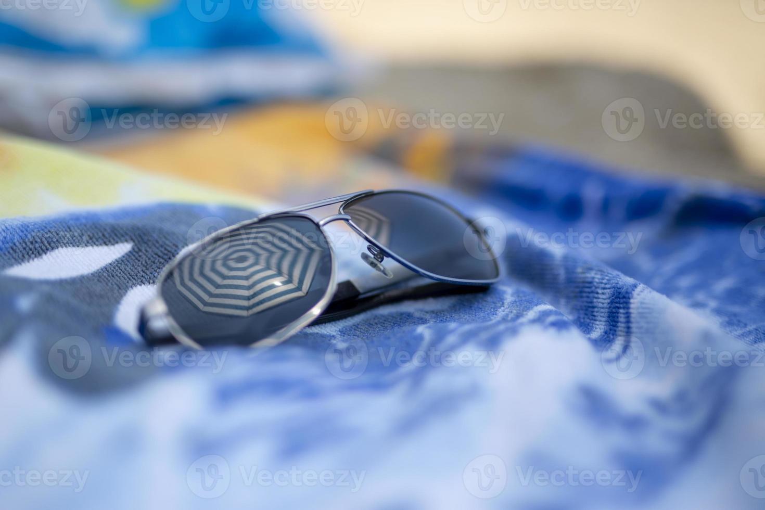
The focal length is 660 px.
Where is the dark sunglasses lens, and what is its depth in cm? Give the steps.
Location: (249, 282)
Endpoints: (170, 314), (329, 250)
Size in pixels = sqrt((329 - 170)^2 + (314 - 250)^2) = 171 px
Physical size: about 6.0 cm
Depth = focal length * physical size / size in pixels = 660 * 6.0 / 171 = 23.2 cm
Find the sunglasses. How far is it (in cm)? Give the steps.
Location: (301, 269)
Endpoints: (142, 309), (482, 232)
Size in pixels = sqrt((482 - 142)^2 + (309 - 232)^2) = 349 px
Physical size: about 12.8 cm
Depth = focal length * physical size / size in pixels = 660 * 12.8 / 349 = 24.2 cm
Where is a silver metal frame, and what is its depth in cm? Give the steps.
Location: (330, 291)
Endpoints: (144, 309), (471, 220)
Size in pixels = sqrt((471 - 144)^2 + (309 - 220)^2) = 339 px
Physical size: about 11.6 cm
Depth = focal length * physical size / size in pixels = 660 * 11.6 / 339 = 22.6 cm
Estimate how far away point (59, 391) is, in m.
0.18
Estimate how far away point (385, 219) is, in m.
0.28
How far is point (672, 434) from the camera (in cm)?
19.6
